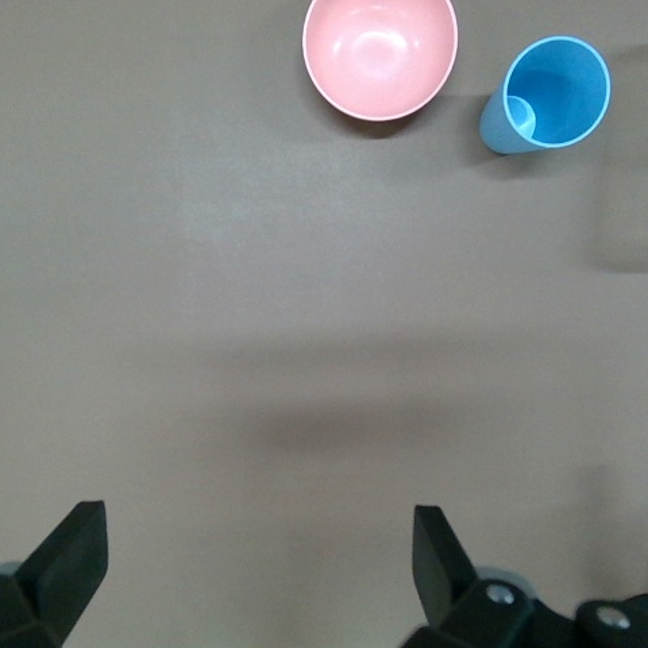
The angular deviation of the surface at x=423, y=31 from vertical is 48°.
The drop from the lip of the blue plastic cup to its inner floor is 4.0 in.
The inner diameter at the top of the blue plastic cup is 3.0 in.
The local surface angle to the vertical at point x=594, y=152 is 90°.
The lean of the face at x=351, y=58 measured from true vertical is 80°.
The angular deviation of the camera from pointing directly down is 8°.
